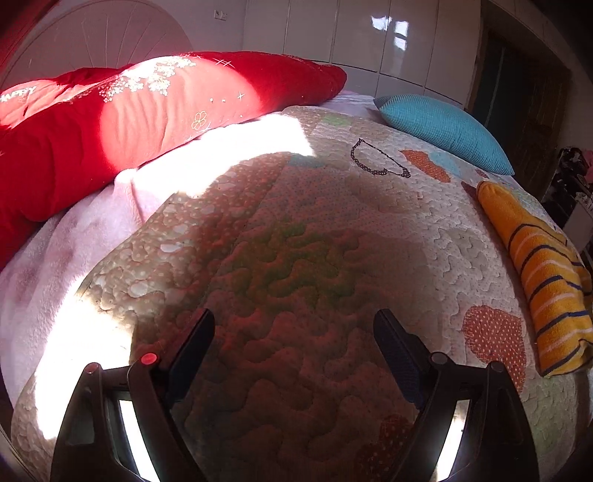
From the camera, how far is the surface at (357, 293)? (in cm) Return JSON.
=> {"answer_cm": 15.1}
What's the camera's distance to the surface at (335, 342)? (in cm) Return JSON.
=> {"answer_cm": 12.4}
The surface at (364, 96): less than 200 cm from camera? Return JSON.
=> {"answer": true}
